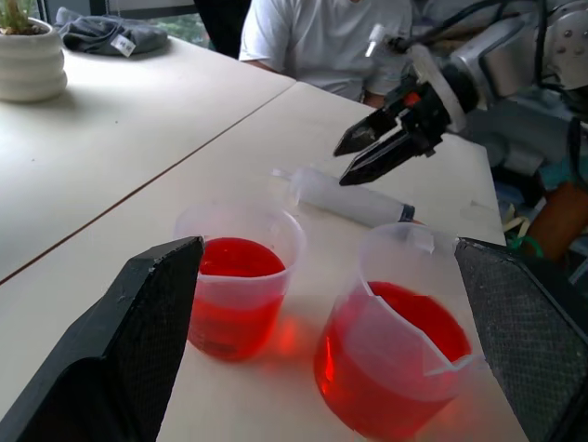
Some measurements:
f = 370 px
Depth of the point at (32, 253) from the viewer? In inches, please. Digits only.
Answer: 10.7
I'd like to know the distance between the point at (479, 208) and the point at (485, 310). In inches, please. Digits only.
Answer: 17.1
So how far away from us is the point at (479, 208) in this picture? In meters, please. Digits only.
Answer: 0.470
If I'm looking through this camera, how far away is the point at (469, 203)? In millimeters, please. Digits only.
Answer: 476
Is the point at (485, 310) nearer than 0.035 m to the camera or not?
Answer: nope
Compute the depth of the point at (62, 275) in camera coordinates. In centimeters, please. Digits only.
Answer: 26.1
